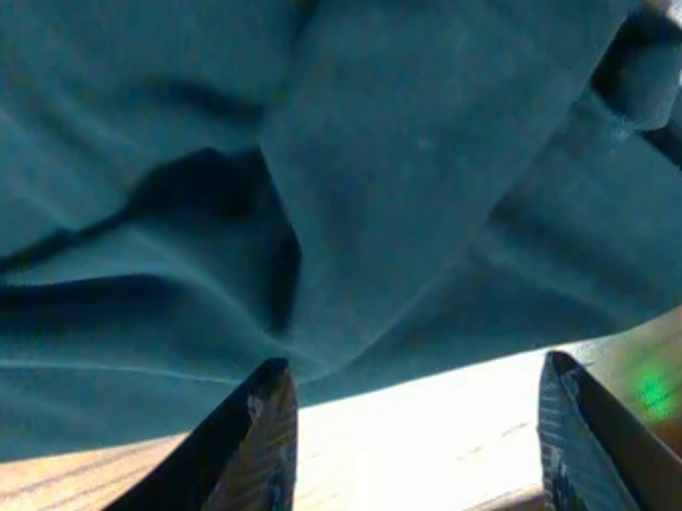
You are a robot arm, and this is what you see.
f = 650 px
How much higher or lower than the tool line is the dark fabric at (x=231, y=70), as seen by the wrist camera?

2.0 centimeters up

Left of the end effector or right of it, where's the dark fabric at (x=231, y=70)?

left

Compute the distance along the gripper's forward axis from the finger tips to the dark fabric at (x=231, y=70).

roughly 10.8 centimeters

